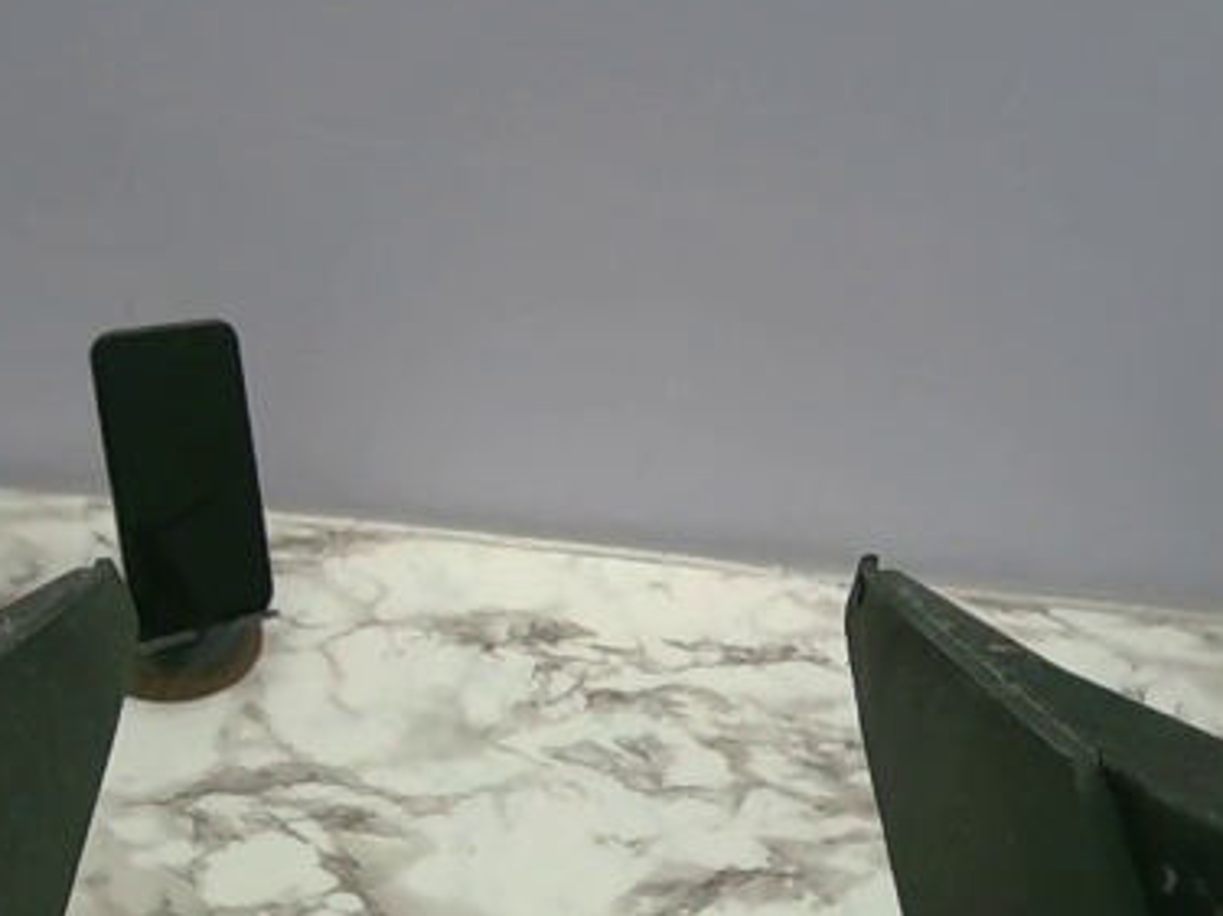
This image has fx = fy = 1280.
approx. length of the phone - 0.146 m
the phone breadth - 0.066 m
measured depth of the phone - 0.600 m
